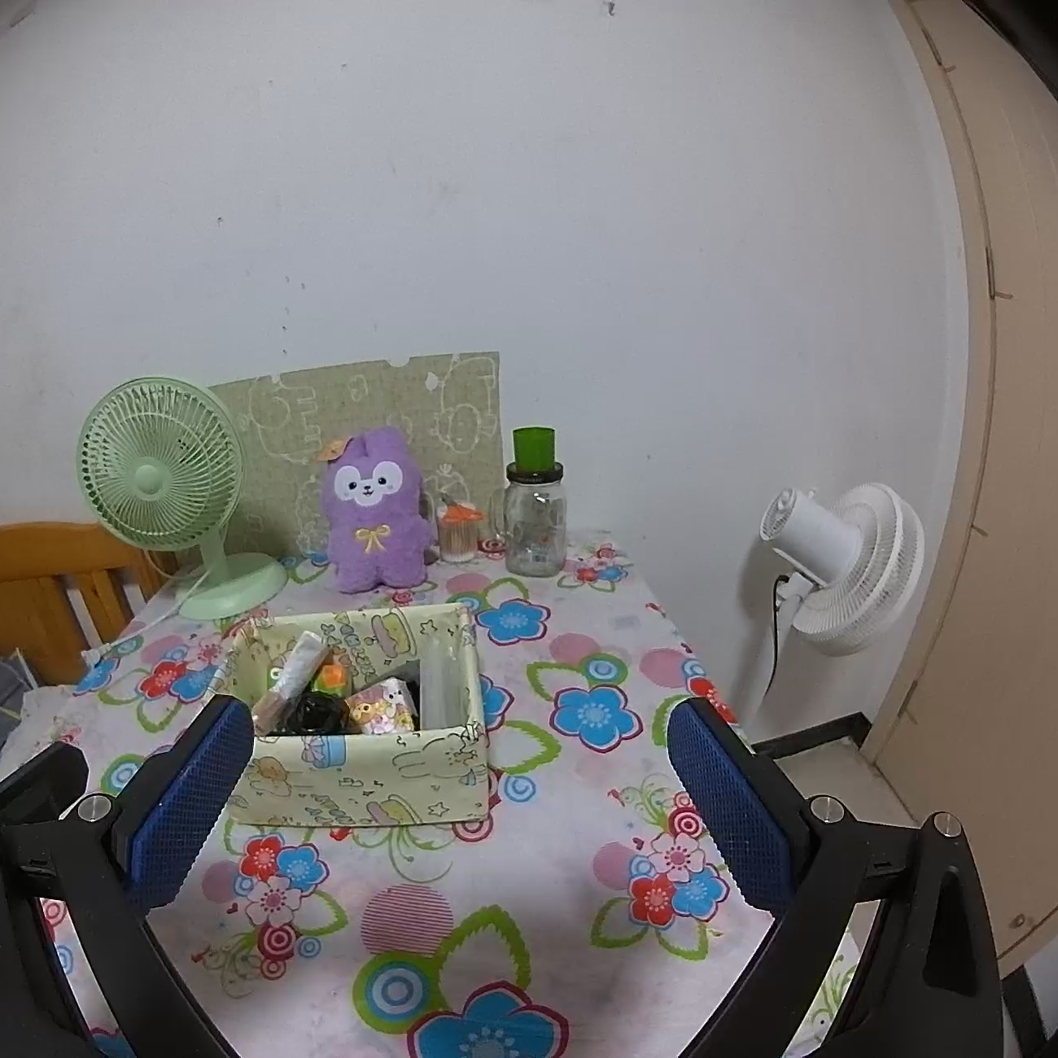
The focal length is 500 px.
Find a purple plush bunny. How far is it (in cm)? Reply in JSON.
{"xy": [379, 538], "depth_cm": 62.3}
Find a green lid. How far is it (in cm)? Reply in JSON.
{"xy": [533, 442], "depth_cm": 58.4}
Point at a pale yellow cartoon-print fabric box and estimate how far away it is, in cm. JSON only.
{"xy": [415, 776], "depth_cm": 29.1}
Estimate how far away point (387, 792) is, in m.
0.296
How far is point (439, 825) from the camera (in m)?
0.322
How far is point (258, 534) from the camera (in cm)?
75.4
